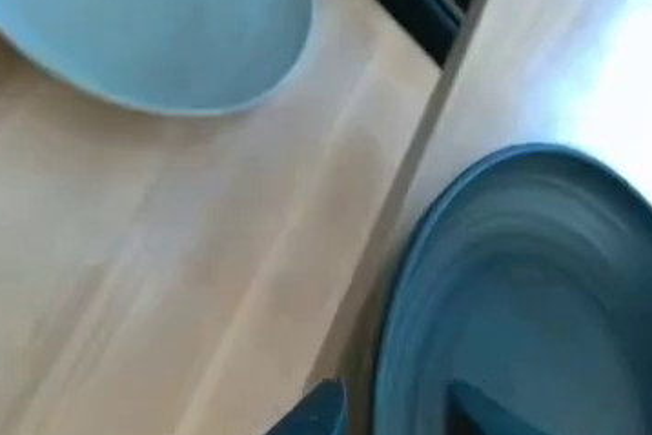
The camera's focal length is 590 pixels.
To widen the gripper's gap from the white plate located at 177,44, is a move to the left or to the right needed? right
The black plate located at 549,304: which way does the white plate located at 177,44 have to move to get there, right or left? right
Would you say the white plate located at 177,44 is closer to the viewer than the black plate located at 549,304, or farther from the viewer? farther
